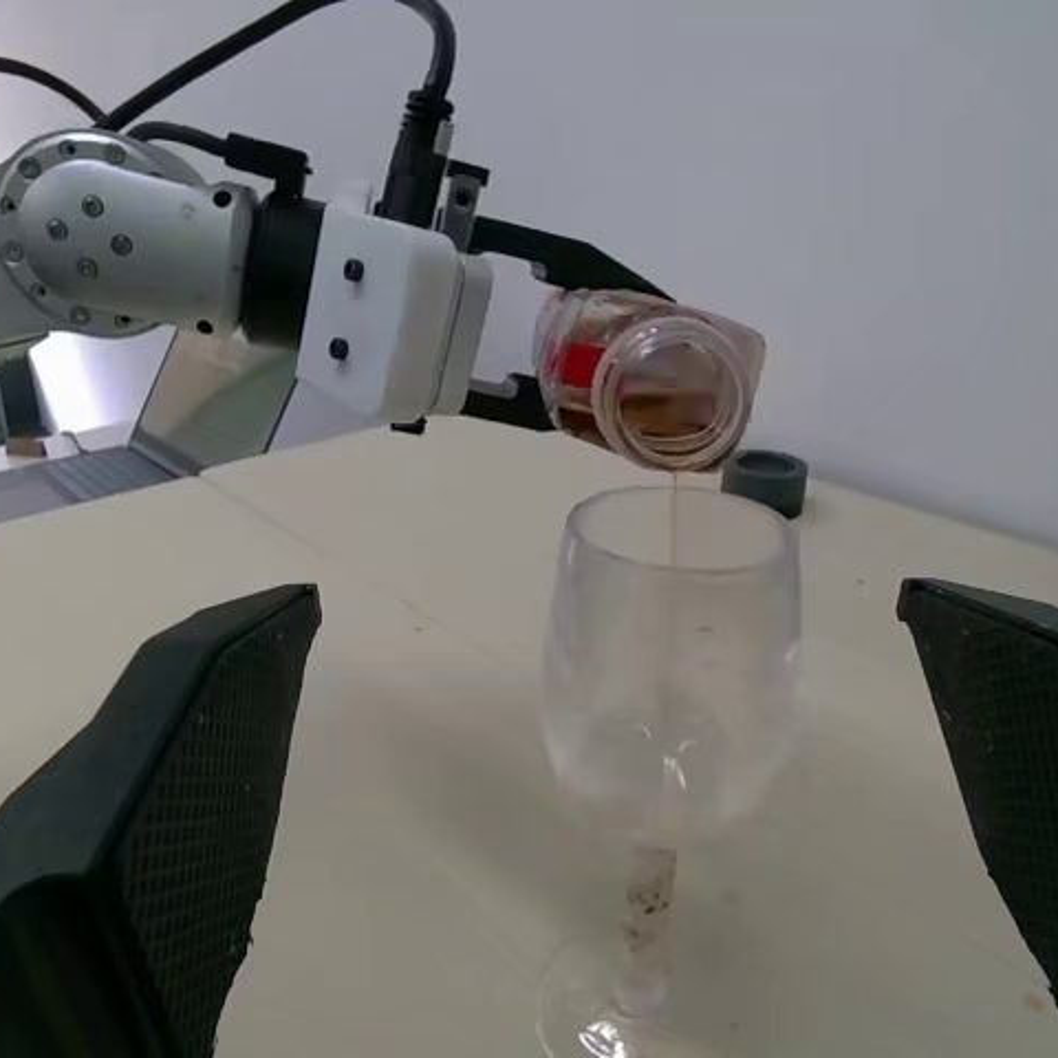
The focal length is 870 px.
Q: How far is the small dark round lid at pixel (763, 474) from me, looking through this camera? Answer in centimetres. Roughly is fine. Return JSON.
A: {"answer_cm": 63}
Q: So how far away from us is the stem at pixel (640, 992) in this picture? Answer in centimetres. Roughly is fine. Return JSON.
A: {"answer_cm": 29}
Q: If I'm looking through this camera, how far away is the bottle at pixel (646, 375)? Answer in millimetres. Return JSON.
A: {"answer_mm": 222}
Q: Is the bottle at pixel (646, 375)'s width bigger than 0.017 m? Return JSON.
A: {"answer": true}
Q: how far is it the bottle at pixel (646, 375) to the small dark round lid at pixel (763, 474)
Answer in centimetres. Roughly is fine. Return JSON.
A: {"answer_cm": 43}
